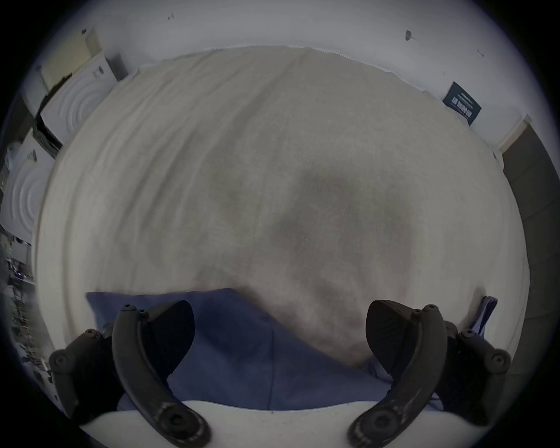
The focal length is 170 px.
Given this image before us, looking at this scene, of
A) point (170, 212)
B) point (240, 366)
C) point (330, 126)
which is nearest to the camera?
point (240, 366)

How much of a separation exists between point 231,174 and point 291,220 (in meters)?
0.062

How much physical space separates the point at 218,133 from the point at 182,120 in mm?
70

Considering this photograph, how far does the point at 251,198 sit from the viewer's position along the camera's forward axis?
0.389 feet

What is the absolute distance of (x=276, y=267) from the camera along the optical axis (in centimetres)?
10.2

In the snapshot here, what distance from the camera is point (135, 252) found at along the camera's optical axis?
4.07 inches

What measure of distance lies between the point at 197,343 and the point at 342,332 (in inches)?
3.79

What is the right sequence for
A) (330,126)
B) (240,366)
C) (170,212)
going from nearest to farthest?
(240,366), (170,212), (330,126)

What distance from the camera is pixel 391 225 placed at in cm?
11.2

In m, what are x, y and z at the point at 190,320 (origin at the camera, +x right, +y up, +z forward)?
(-0.054, -0.058, 0.080)

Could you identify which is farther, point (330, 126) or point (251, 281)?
point (330, 126)

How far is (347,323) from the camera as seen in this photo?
0.090 meters

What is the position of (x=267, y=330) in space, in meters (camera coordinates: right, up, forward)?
(-0.008, -0.064, 0.087)

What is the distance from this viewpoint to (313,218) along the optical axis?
114 mm

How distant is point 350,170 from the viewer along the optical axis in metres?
0.129

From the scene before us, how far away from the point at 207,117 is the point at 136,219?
0.446 ft

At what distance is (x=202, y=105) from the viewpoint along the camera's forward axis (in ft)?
0.553

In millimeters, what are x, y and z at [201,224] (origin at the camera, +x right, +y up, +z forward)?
(-56, 0, 112)

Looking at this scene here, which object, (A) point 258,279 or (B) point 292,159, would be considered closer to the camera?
(A) point 258,279

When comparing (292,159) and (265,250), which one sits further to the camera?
(292,159)

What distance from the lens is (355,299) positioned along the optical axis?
0.313ft

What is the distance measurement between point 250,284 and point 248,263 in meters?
0.014

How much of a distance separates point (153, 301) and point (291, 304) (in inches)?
4.00
